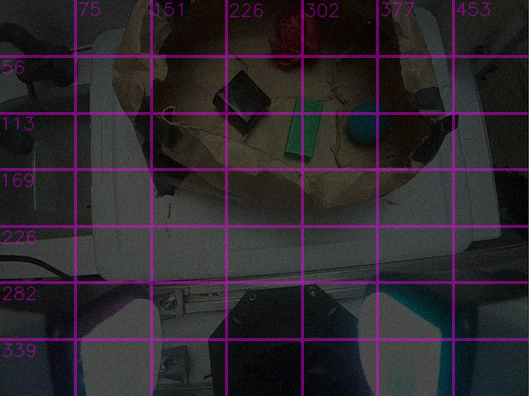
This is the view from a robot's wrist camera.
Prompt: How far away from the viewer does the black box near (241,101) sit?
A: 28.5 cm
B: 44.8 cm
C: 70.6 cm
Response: A

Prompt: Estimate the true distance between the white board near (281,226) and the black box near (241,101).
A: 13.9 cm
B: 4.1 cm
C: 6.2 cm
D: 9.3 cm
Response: A

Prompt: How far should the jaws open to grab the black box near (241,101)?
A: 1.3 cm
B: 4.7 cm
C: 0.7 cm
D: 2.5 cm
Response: B

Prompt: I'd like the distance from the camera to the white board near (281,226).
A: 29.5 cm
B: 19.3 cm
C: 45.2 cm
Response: A

